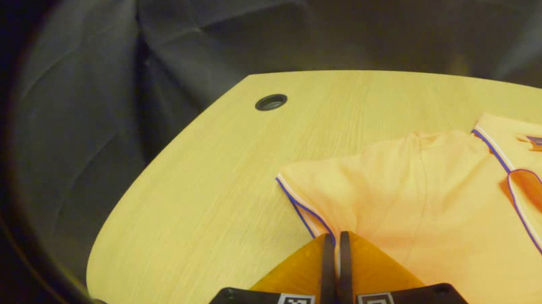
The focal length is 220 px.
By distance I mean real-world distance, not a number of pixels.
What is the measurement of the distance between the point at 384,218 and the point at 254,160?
151mm

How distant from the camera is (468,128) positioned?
0.571 feet

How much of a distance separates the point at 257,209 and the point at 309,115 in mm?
160

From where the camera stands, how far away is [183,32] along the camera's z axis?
521 millimetres

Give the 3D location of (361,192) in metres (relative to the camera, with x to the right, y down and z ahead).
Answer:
(0.075, 0.040, 0.169)

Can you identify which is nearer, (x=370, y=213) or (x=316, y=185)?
(x=370, y=213)

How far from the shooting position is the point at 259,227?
0.174 meters

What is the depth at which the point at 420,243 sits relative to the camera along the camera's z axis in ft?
0.386

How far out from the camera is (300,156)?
22.7 cm

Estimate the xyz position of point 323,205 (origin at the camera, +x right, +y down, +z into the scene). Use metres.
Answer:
(0.041, 0.050, 0.168)

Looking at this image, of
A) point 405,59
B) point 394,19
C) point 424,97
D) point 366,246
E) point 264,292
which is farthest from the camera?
point 405,59

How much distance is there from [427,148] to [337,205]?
0.378ft

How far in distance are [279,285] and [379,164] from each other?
150 millimetres

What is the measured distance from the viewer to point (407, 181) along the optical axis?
0.160 metres

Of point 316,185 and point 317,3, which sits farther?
point 317,3

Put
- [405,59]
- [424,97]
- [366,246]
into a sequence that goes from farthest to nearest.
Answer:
[405,59] > [424,97] > [366,246]

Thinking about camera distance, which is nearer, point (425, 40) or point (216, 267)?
point (216, 267)

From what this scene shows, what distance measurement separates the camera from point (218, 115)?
36.2 centimetres

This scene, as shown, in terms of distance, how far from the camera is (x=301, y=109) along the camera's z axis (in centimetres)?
30.4

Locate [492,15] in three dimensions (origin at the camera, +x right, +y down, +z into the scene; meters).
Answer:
(0.371, -0.289, 0.150)

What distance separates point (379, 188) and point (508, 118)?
0.785ft

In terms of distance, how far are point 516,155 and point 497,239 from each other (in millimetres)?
121

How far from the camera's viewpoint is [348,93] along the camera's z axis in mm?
307
